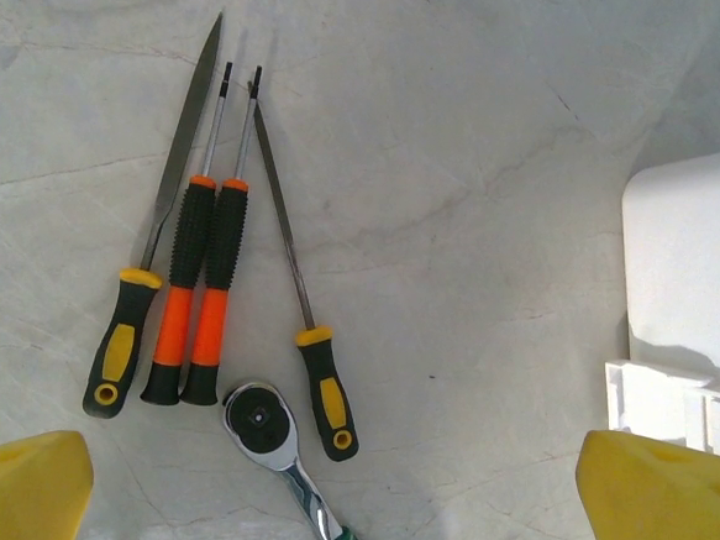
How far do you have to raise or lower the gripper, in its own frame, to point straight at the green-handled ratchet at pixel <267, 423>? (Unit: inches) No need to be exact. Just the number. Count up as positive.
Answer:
-3
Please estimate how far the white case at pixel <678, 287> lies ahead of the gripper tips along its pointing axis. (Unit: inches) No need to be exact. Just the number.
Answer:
6
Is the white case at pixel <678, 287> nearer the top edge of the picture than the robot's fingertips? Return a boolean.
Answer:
true
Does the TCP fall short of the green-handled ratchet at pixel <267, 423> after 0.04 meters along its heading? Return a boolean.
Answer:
true
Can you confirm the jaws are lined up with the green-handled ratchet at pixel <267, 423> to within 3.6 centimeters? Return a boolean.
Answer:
false
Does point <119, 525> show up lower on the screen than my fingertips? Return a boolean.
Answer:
true
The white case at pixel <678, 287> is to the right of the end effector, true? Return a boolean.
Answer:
true
